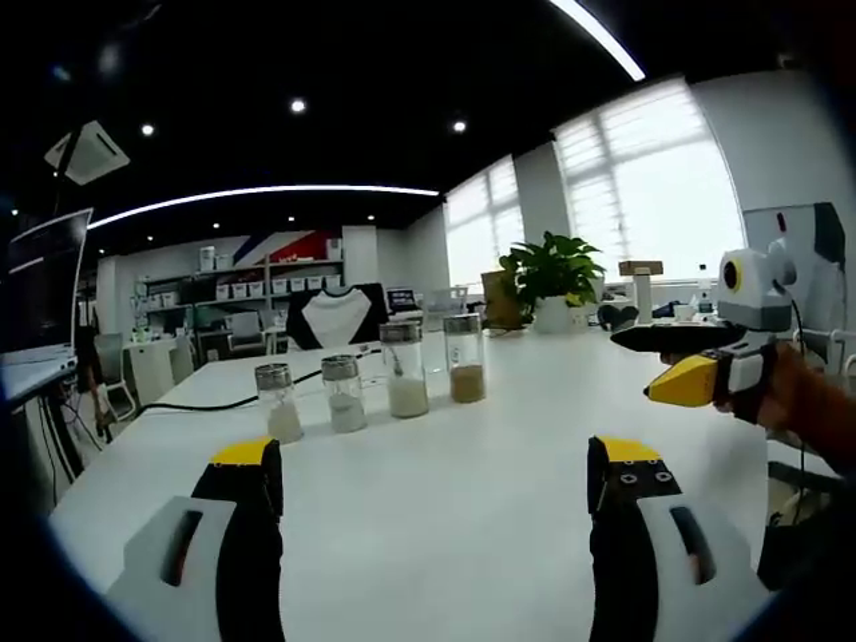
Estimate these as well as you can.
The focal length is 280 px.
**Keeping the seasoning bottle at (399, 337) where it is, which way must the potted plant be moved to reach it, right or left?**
left

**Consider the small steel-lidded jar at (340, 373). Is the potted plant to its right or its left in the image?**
right

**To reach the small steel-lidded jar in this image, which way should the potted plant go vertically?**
down

